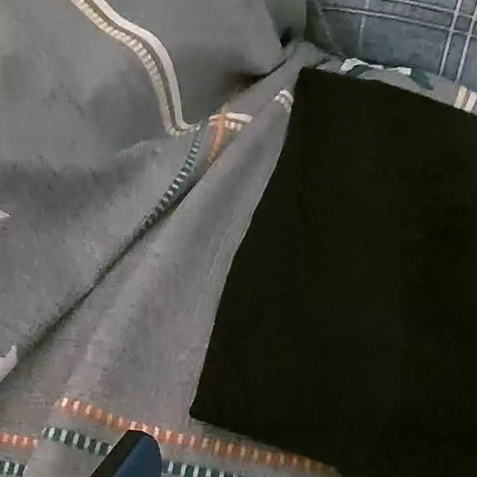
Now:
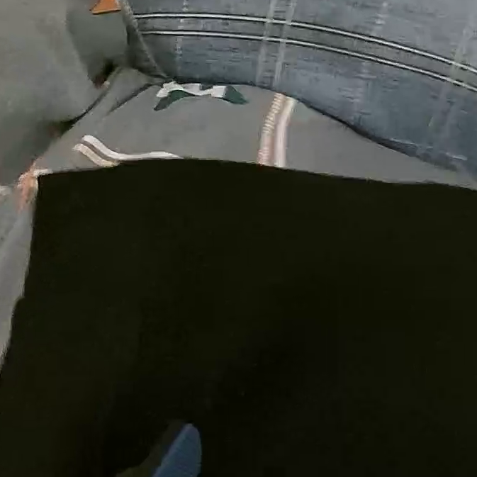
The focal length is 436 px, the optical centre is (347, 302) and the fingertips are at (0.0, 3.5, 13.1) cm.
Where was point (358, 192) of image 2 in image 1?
out of view
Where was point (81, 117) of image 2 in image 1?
[266, 75]
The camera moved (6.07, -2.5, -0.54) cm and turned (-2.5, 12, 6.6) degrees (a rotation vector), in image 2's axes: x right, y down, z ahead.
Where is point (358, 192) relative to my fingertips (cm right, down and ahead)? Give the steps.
Match in image 1: out of view, so can't triangulate
Estimated depth ≈ 25.6 cm
Right of the camera ≈ 0.7 cm
Down from the camera ≈ -6.6 cm
Offset = (right, down, depth) - fingertips = (0.7, -6.6, 25.6) - (0.0, 3.5, 13.1) = (0.7, -10.1, 12.5) cm
Between the fingers? no
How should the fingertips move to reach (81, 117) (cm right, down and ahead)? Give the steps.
Match in image 1: (266, 75)
Lens distortion: too large to triangulate
Estimated depth ≈ 24.0 cm
Right of the camera ≈ -18.4 cm
Down from the camera ≈ -12.8 cm
Offset = (right, down, depth) - fingertips = (-18.4, -12.8, 24.0) - (0.0, 3.5, 13.1) = (-18.4, -16.3, 10.9) cm
Between the fingers? no
